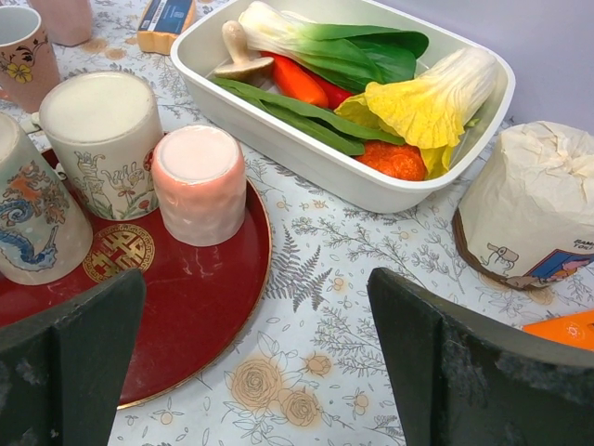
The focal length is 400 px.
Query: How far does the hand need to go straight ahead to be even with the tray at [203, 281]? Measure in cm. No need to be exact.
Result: I'd say 13cm.
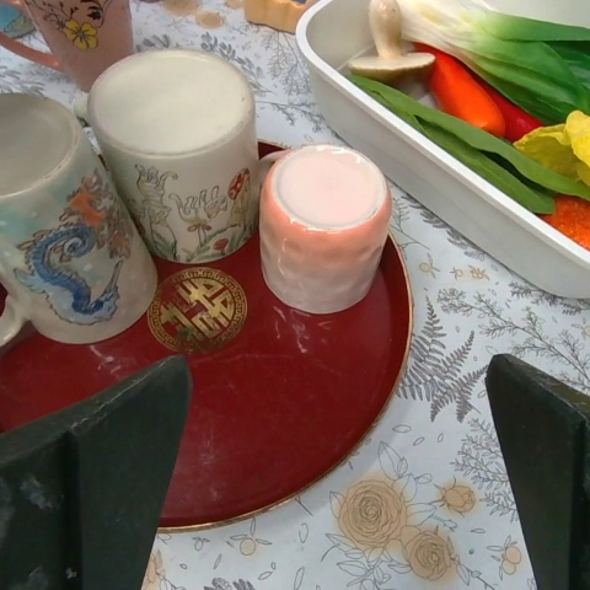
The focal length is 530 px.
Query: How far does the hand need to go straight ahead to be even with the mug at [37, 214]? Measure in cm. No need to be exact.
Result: I'd say 12cm.
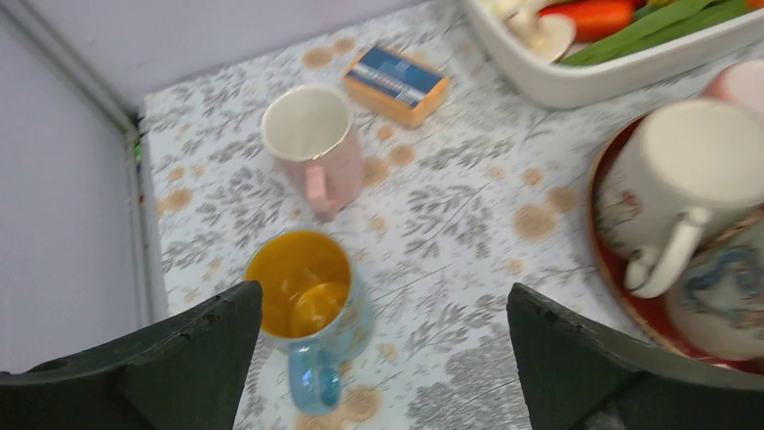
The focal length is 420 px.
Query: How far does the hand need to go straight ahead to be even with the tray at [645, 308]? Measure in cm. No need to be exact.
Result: I'd say 11cm.
